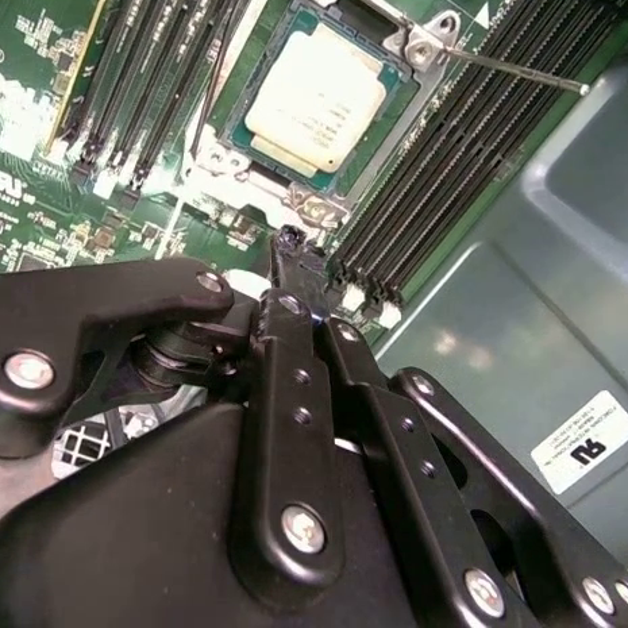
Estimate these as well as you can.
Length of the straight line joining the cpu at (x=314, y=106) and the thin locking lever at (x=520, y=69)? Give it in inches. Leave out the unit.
2.8
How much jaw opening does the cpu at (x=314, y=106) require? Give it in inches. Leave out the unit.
1.7
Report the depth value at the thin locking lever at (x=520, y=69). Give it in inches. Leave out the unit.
6.0
